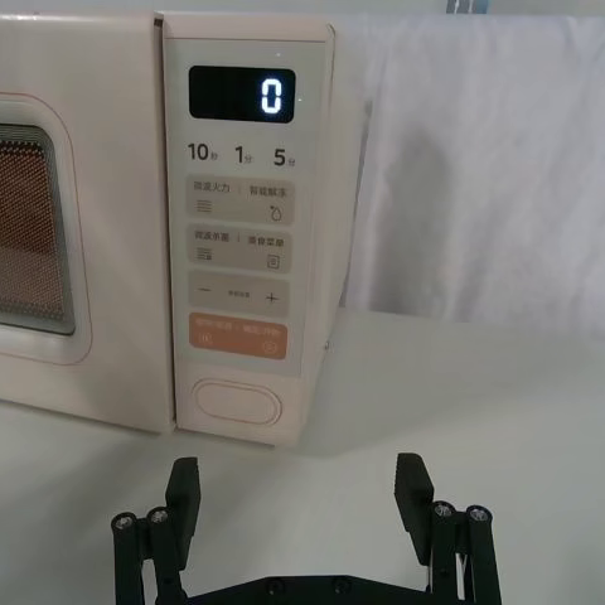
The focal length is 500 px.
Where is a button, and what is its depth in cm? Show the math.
Position in the image: (238, 403)
Opposite edges: (193, 396), (281, 408)
Size in the image = √((281 - 193)² + (408 - 396)²) = 89 px
Real size ≈ 5.6 cm
Depth = focal length · real size / size in the image = 500 · 5.6 / 89 = 31.5 cm
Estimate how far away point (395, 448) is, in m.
0.340
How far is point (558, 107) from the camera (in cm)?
51.0
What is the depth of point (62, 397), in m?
0.341
